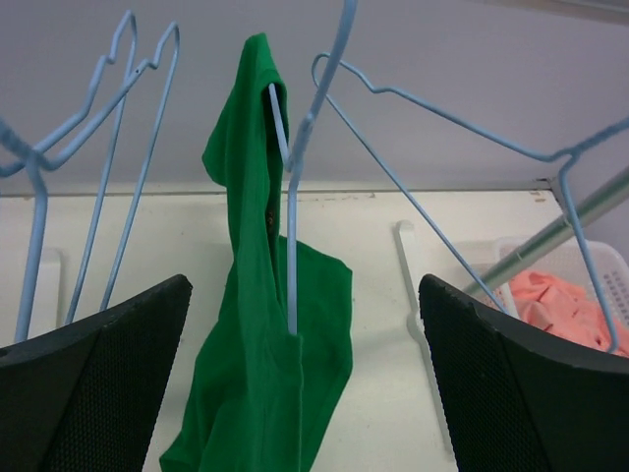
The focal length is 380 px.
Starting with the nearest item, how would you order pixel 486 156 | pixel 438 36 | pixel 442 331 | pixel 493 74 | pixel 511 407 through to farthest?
pixel 511 407 < pixel 442 331 < pixel 438 36 < pixel 493 74 < pixel 486 156

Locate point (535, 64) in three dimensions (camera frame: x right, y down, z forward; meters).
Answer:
(0.323, -0.263, 0.571)

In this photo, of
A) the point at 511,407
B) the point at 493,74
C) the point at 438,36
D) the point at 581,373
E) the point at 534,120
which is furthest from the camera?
the point at 534,120

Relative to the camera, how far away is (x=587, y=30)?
0.534 meters

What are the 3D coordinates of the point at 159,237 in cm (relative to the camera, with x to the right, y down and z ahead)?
(-24.8, -0.2, 58.9)

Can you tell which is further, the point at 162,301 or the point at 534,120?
the point at 534,120

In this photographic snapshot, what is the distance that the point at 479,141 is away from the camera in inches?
27.97

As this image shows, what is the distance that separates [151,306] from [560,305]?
0.649m

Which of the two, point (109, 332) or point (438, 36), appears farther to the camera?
point (438, 36)

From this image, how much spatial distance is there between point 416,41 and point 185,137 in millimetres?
351

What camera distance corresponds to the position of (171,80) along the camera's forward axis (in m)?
0.471

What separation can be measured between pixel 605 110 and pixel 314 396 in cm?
72.6

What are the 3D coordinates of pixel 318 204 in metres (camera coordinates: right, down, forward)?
(-0.003, -0.063, 0.693)

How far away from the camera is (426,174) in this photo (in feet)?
2.550

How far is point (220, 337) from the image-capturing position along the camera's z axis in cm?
50.6

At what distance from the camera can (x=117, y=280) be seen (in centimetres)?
54.1

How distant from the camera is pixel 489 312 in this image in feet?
0.351

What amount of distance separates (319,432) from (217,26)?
1.662 feet

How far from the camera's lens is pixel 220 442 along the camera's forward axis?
0.405m

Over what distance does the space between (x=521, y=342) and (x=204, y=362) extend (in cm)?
46.7

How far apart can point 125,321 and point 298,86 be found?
0.478 meters

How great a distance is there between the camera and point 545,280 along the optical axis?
2.057 ft

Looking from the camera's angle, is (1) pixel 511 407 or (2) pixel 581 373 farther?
(1) pixel 511 407
